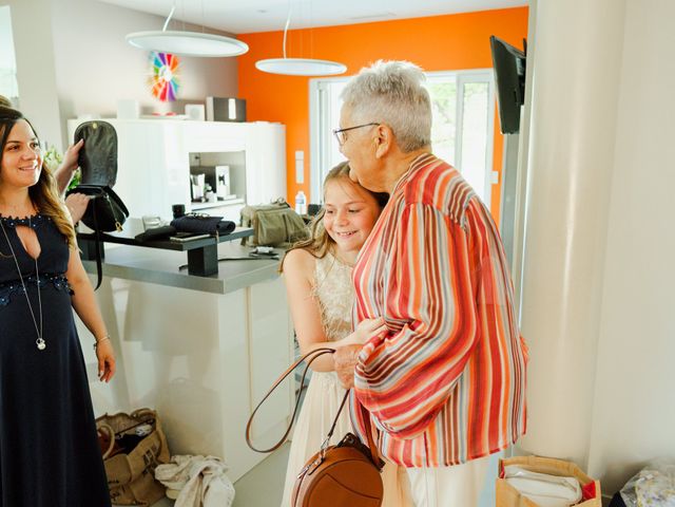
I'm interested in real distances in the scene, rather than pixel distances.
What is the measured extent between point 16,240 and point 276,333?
123 cm

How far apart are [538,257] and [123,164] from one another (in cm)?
448

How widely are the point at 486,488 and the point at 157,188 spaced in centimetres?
424

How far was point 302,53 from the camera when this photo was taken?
6906 mm

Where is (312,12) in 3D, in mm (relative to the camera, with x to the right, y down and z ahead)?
(-261, -2541, 5828)

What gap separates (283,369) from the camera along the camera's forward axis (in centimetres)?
271

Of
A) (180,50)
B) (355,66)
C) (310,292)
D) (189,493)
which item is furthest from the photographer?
(355,66)

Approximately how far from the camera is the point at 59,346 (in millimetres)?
1734

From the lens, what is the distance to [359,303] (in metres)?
1.14

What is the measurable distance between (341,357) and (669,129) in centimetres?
136

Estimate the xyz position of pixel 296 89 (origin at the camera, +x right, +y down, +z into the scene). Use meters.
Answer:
(-0.51, -2.07, 6.99)

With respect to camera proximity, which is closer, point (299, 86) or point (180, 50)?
point (180, 50)

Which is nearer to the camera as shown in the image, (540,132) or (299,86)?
(540,132)

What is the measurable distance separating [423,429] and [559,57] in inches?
48.3

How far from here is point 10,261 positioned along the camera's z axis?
164cm

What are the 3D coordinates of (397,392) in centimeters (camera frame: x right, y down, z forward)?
(11, 25, 100)

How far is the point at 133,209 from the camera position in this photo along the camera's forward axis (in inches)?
208

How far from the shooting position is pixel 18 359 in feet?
5.47

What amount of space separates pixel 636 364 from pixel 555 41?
3.66 ft

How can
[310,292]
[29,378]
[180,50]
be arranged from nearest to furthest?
1. [310,292]
2. [29,378]
3. [180,50]

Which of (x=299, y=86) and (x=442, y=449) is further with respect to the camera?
(x=299, y=86)

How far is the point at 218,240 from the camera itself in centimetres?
231

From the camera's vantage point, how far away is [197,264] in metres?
2.28
